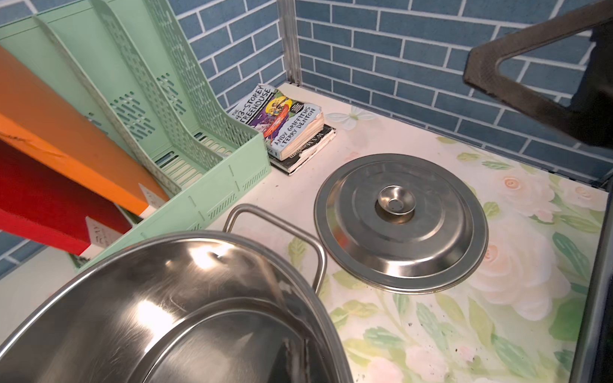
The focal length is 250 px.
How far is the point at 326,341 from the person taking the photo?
0.158 m

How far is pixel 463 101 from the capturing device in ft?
1.759

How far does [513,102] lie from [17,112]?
403 mm

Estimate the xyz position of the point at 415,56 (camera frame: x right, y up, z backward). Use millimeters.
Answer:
(226, 260, -543)

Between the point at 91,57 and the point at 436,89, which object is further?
the point at 436,89

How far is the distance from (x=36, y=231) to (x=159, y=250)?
0.172 meters

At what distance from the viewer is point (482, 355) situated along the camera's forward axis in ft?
0.961

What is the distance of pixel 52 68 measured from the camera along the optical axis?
38.8 centimetres

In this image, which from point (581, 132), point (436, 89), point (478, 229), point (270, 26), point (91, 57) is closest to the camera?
point (581, 132)

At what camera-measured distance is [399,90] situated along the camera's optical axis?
1.987 feet

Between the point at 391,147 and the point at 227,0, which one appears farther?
the point at 227,0

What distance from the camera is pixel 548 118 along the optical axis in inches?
4.97

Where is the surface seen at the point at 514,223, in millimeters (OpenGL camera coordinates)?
(321, -47, -397)

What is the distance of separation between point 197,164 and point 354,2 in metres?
0.467

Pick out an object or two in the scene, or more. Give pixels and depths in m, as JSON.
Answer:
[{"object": "blurred spoon", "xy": [296, 365], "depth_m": 0.275}]

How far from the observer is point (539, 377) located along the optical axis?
0.908 feet

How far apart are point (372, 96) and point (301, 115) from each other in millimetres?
243

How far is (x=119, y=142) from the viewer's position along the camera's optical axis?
48.4cm
